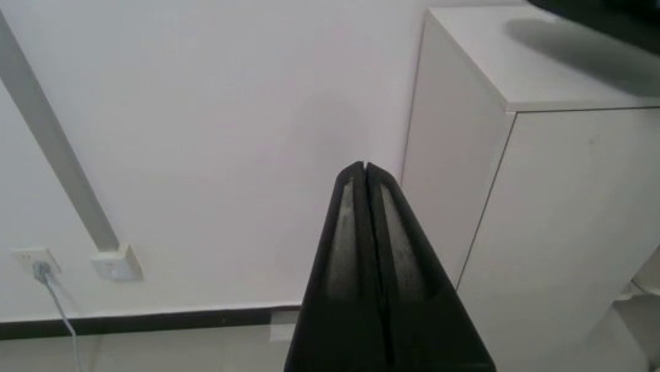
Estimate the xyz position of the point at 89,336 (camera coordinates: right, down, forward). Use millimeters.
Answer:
(-565, 352, 925)

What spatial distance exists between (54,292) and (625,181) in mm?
998

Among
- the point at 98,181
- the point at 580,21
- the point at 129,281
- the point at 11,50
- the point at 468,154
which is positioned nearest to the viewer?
the point at 580,21

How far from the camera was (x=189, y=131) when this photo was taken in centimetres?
60.7

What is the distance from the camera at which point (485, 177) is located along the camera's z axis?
0.366 m

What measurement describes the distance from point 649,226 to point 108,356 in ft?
3.368

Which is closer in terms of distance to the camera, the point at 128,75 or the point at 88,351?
the point at 128,75

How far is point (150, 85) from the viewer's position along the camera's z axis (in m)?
0.558

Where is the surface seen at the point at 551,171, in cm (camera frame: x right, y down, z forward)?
(19.5, -1.3, 35.2)

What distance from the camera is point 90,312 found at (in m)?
0.882

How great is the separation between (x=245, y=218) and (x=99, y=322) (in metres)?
0.476

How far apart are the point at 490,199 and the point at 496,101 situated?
0.291 ft

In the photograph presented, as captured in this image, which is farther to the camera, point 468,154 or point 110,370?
point 110,370

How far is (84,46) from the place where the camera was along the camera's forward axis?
51.9 cm

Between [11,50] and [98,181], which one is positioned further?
[98,181]

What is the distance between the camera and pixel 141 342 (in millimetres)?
914

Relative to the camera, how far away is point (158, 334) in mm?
925

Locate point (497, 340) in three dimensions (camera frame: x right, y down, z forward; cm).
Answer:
(23.8, 22.1, 56.2)

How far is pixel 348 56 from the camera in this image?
0.553m

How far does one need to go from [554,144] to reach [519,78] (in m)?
0.064

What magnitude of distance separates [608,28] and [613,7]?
15mm

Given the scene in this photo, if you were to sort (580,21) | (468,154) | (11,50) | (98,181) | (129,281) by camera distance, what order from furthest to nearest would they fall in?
1. (129,281)
2. (98,181)
3. (11,50)
4. (468,154)
5. (580,21)

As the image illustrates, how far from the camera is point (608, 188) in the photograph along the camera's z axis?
376 millimetres
